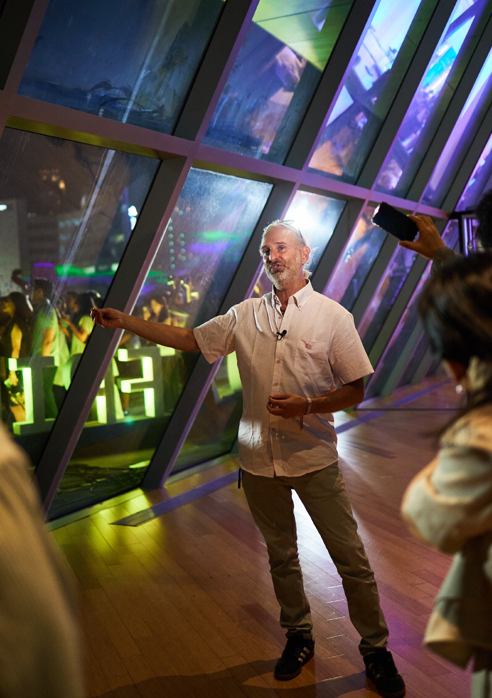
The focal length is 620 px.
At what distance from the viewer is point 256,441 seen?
2589 mm

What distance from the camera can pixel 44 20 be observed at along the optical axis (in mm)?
3113

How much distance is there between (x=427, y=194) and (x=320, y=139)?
3.13 metres

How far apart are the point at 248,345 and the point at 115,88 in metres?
1.91

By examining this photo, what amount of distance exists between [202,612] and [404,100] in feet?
17.2

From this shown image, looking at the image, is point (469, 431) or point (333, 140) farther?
point (333, 140)

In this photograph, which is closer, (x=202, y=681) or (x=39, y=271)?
(x=202, y=681)

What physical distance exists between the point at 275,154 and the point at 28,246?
2291 millimetres

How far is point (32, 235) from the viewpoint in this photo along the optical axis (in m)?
3.64

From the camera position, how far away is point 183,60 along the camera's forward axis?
12.7 ft

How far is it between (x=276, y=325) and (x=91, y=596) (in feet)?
6.01

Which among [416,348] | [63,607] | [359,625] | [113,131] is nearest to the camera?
[63,607]

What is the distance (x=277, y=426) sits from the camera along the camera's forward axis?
101 inches

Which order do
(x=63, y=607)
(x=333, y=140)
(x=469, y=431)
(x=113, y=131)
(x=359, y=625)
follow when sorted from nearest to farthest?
1. (x=63, y=607)
2. (x=469, y=431)
3. (x=359, y=625)
4. (x=113, y=131)
5. (x=333, y=140)

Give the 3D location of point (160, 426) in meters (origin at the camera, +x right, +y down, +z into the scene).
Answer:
(-0.72, 0.66, 5.17)

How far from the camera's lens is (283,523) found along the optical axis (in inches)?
103

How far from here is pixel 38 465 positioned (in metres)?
4.15

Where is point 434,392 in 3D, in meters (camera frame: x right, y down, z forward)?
(3.21, 0.74, 10.51)

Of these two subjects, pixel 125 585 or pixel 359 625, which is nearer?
pixel 359 625

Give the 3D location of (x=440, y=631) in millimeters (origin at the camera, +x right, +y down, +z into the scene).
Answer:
(356, 516, 1120)

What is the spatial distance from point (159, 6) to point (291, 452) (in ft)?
9.09

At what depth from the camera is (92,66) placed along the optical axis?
3.42 metres

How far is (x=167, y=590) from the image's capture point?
3.35 meters
